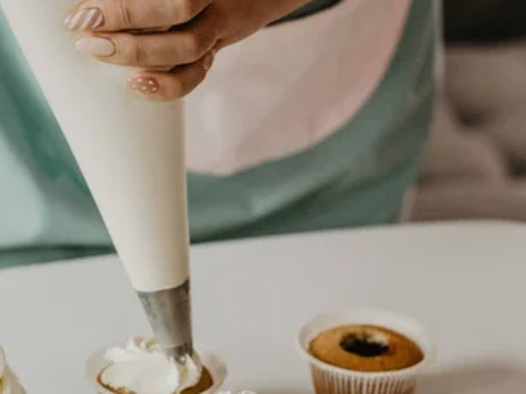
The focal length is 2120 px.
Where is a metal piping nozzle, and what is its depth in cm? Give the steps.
Position in the image: (171, 319)
Edge pixels: (162, 290), (182, 357)
Size in pixels = sqrt((182 - 162)**2 + (357 - 290)**2) = 70 px
True size ~ 3.4 cm
Distance = focal length * true size / size in pixels = 2120 * 3.4 / 70 = 103.0 cm
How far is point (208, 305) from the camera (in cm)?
121.6
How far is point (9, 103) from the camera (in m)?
1.263
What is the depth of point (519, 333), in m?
1.192
